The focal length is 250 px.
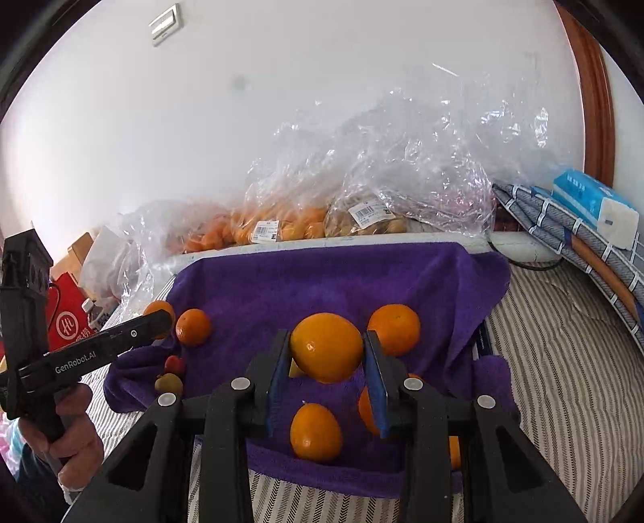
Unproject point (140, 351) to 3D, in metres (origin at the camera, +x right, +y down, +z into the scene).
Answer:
(-0.201, 0.084, 0.202)

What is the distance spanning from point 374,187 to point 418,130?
95mm

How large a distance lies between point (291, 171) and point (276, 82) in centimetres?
16.2

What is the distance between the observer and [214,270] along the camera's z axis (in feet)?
0.998

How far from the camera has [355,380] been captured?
0.167 m

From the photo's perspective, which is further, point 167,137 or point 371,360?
point 167,137

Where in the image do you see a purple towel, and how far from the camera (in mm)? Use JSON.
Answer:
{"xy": [322, 277], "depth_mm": 265}

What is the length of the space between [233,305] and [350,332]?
0.199 meters

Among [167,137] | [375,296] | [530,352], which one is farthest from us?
[167,137]

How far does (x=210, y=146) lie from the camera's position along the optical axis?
39.1 centimetres

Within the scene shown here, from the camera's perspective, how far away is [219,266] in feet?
0.996

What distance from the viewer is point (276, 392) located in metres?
0.080

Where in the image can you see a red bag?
[68, 317]

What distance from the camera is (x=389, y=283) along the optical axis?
23.2 cm

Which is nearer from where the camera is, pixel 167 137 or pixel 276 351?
pixel 276 351

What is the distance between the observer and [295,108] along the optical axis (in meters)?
0.334

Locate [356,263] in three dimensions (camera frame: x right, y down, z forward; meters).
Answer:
(0.031, -0.010, 0.253)

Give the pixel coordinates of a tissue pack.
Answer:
[595, 205]

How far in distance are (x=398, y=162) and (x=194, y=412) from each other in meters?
0.329

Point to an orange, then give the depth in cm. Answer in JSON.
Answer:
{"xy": [326, 345], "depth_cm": 10.3}

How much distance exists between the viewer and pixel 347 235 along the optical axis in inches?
11.76
